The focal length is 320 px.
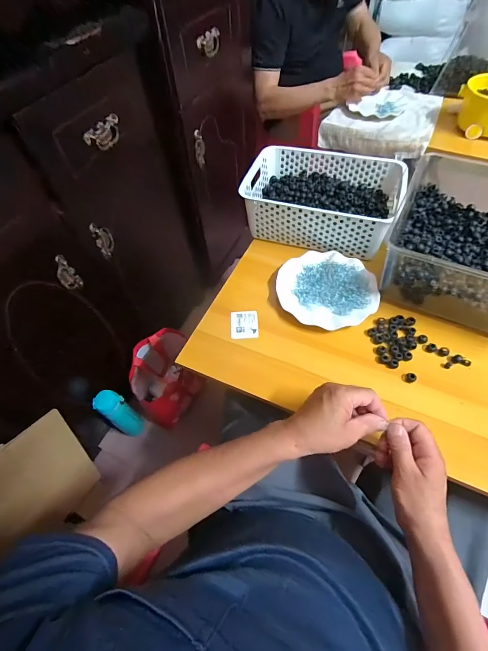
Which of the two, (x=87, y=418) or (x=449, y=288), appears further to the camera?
(x=87, y=418)

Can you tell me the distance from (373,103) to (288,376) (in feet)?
3.245

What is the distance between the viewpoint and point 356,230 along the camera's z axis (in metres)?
0.611

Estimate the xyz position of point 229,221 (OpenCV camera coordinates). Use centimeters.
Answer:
(-5.1, -35.8, 111.4)

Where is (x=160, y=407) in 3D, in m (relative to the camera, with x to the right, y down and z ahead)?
(-0.227, 0.221, 0.877)

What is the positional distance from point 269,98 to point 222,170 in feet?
1.185

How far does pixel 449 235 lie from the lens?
0.641 m

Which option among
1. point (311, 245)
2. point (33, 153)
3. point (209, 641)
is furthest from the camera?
point (311, 245)

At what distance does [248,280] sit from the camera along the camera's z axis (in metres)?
0.657

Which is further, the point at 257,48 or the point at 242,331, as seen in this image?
the point at 257,48

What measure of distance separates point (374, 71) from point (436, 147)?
309mm

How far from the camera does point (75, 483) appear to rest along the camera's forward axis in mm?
681

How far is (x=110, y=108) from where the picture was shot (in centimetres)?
61.9

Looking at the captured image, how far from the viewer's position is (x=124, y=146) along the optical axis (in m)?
0.690

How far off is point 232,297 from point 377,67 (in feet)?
3.022

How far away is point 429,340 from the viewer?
1.838 feet

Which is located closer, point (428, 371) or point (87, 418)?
point (428, 371)

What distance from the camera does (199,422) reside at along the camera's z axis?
105.8 cm

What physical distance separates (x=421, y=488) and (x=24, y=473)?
2.180 ft

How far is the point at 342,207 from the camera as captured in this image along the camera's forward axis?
26.94 inches

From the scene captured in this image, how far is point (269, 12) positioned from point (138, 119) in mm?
667

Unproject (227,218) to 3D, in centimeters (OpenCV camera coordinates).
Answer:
(-5.5, -36.4, 110.3)

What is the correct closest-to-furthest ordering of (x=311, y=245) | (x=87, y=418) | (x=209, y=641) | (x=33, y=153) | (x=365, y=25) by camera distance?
1. (x=209, y=641)
2. (x=33, y=153)
3. (x=311, y=245)
4. (x=87, y=418)
5. (x=365, y=25)
